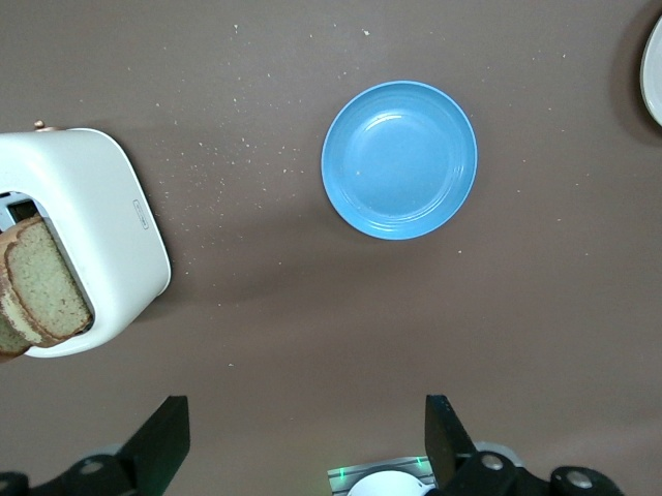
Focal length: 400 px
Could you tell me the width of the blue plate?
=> 19.7 centimeters.
